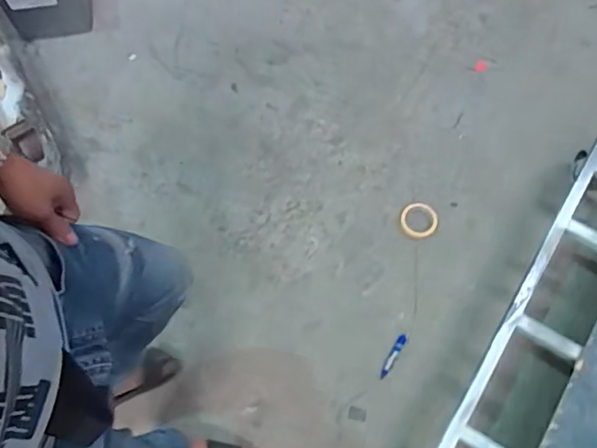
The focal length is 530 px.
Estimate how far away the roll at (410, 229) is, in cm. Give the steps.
Opposite edges: (398, 220), (438, 220)
Real span across the view ≈ 11.6 cm
Apparent span = 438 - 398 = 40 px
Distance from the camera = focal length × real span / apparent span = 530 × 11.6 / 40 = 153.7 cm
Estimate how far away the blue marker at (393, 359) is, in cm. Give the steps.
Opposite edges: (405, 333), (380, 379)
Real span across the view ≈ 13.5 cm
Apparent span = √((405 - 380)² + (379 - 333)²) = 52 px
Distance from the camera = focal length × real span / apparent span = 530 × 13.5 / 52 = 137.6 cm
